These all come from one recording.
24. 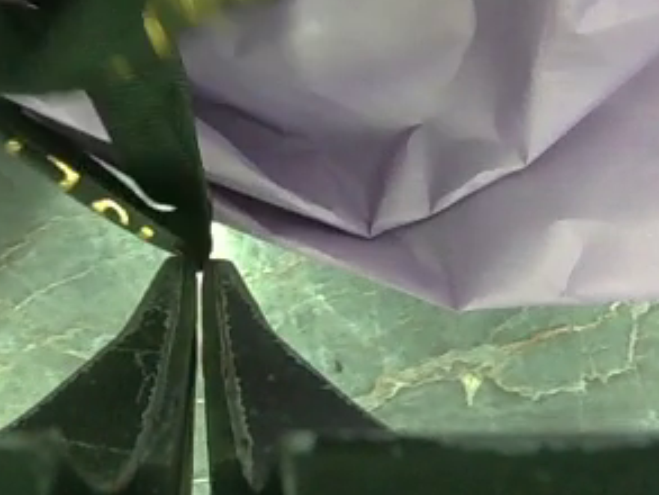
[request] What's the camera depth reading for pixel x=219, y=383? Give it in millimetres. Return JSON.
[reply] {"estimate_mm": 94}
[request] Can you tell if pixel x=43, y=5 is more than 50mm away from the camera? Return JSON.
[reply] {"estimate": true}
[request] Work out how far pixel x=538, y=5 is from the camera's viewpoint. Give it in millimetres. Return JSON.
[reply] {"estimate_mm": 131}
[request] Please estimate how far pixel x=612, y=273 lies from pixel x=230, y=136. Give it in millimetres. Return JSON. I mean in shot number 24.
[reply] {"estimate_mm": 66}
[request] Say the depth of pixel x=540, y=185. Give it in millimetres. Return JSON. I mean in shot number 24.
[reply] {"estimate_mm": 148}
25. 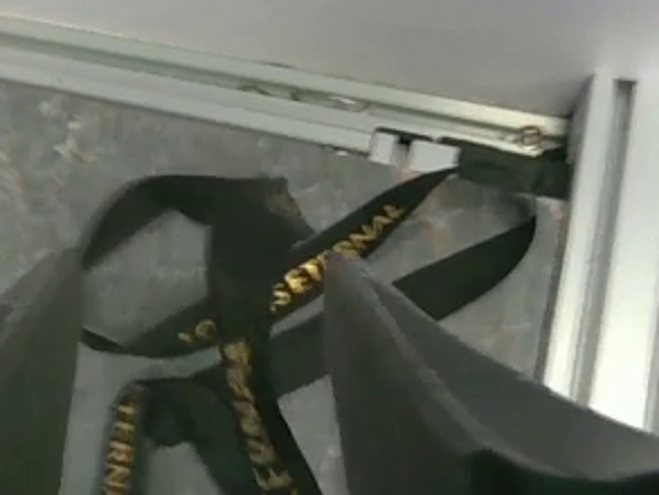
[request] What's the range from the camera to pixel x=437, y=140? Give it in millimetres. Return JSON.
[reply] {"estimate_mm": 421}
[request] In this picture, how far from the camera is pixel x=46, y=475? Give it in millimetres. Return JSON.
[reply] {"estimate_mm": 119}
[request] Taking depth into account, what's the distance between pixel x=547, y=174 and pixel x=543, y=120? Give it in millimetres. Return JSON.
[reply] {"estimate_mm": 49}
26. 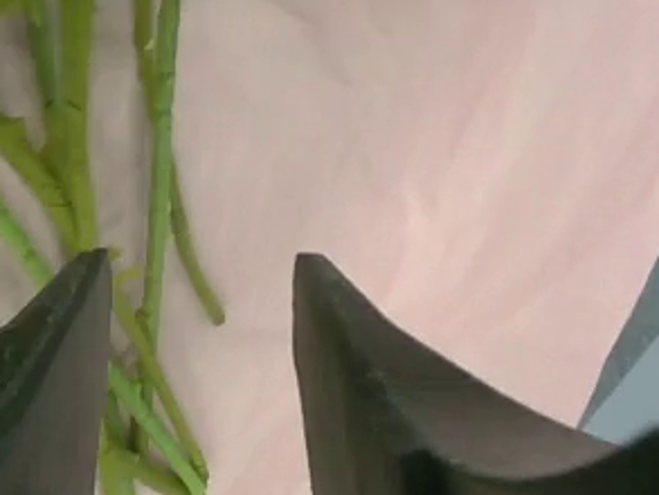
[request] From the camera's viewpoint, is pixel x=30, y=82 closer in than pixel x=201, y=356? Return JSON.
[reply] {"estimate": true}
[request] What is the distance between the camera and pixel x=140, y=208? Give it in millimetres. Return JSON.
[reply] {"estimate_mm": 223}
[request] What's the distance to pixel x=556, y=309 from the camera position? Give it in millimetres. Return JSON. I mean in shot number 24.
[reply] {"estimate_mm": 191}
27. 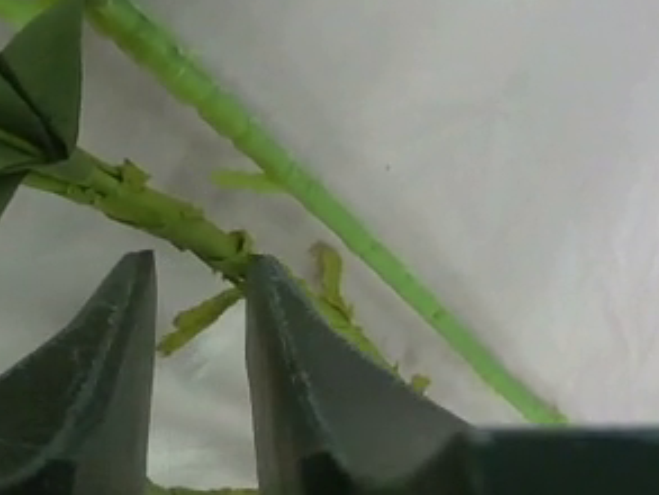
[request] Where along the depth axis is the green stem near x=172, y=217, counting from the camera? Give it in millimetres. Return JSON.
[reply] {"estimate_mm": 145}
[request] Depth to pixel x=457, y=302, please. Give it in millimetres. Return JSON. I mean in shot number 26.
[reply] {"estimate_mm": 362}
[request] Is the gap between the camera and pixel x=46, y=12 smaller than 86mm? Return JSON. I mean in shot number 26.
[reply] {"estimate": false}
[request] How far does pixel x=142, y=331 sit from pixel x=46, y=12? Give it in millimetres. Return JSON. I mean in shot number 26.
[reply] {"estimate_mm": 97}
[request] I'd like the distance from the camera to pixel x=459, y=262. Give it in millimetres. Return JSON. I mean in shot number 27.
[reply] {"estimate_mm": 197}
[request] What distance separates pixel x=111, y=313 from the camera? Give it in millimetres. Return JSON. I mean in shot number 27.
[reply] {"estimate_mm": 113}
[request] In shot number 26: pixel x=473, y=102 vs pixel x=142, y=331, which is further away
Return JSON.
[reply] {"estimate": "pixel x=473, y=102"}
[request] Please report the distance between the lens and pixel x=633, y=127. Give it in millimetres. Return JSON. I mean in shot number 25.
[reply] {"estimate_mm": 407}
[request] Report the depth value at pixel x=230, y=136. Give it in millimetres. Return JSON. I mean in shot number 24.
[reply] {"estimate_mm": 148}
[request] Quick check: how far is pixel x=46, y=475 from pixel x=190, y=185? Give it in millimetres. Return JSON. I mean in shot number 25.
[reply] {"estimate_mm": 299}
